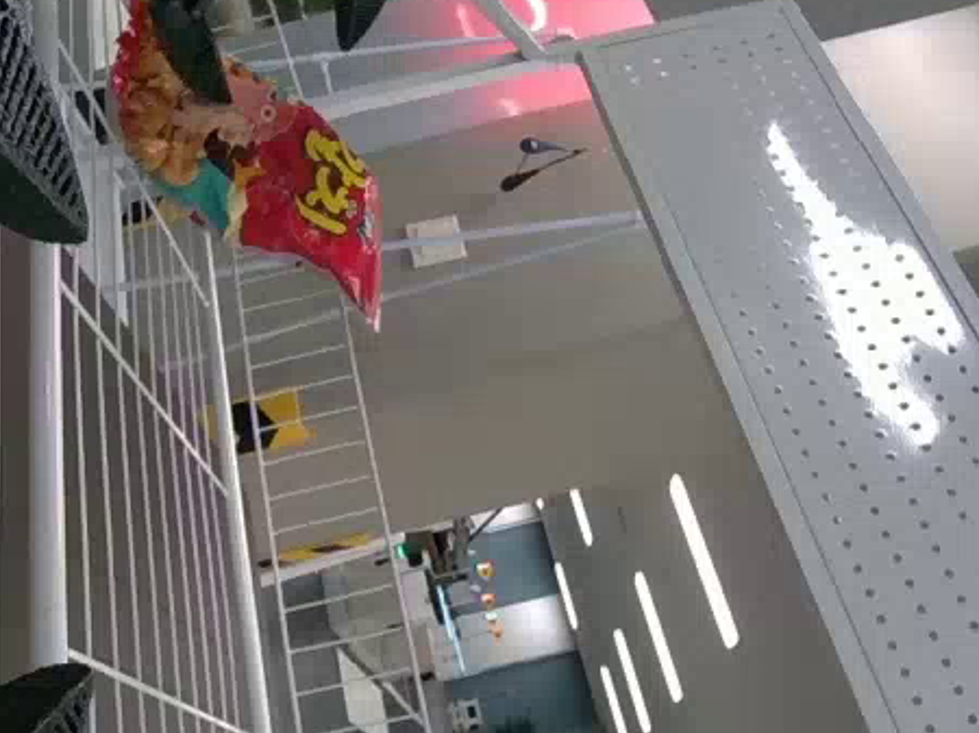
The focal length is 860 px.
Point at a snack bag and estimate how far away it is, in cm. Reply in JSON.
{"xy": [259, 170], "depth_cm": 57.1}
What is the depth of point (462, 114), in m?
2.100
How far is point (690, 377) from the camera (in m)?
1.992
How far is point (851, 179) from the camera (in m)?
0.648
